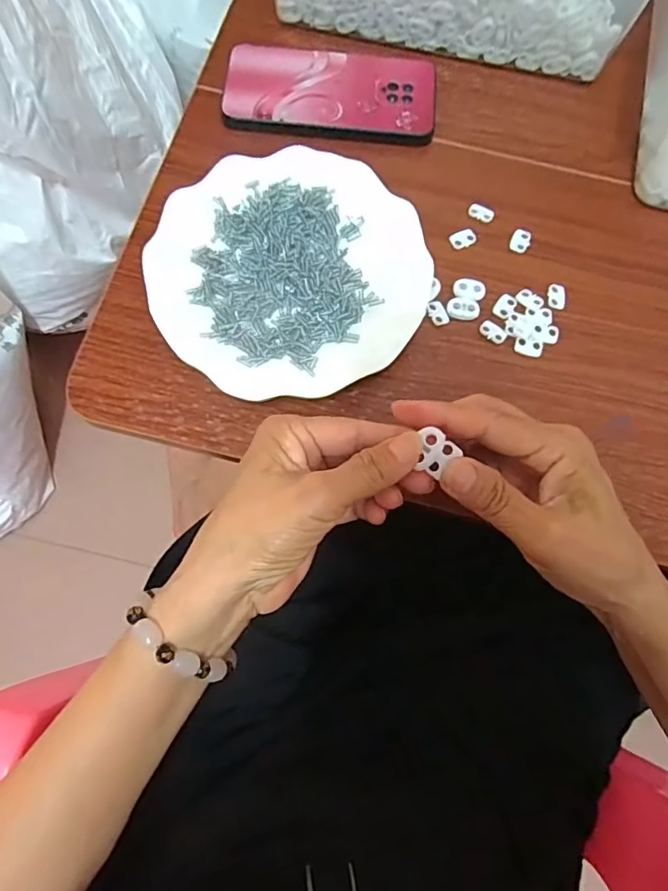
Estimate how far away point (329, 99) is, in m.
0.411
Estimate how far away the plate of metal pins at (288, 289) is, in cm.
36.4
